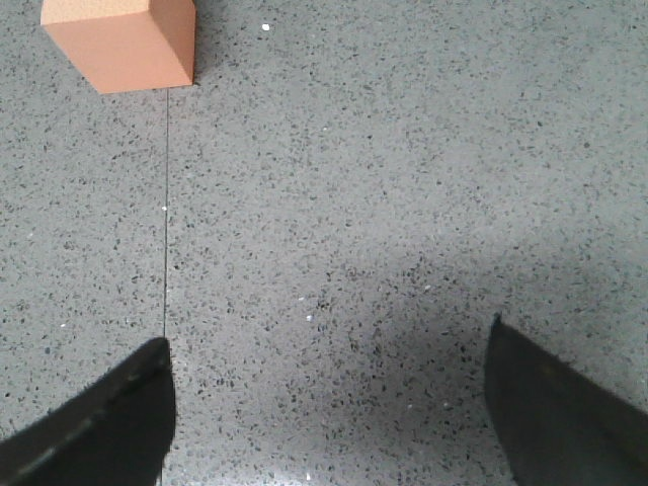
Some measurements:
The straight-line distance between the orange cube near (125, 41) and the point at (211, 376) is 18 cm.
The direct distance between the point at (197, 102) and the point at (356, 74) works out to 10 cm.
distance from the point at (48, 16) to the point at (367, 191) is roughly 19 cm
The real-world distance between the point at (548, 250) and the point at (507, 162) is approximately 5 cm.
